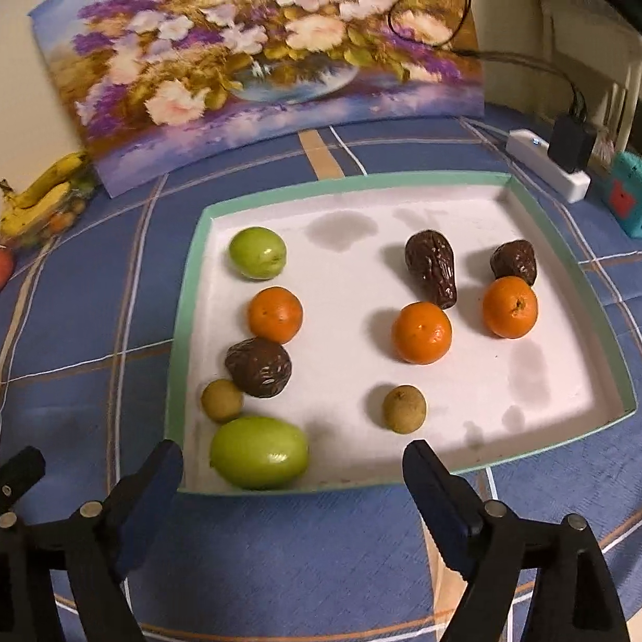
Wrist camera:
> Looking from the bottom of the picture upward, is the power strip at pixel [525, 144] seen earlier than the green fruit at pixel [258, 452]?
no
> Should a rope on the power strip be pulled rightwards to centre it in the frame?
no
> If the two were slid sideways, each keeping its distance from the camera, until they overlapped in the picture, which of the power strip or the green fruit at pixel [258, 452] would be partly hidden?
the power strip
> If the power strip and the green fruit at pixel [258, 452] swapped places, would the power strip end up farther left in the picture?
yes
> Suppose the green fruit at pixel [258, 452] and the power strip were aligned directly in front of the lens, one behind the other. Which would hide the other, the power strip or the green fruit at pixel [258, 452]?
the green fruit
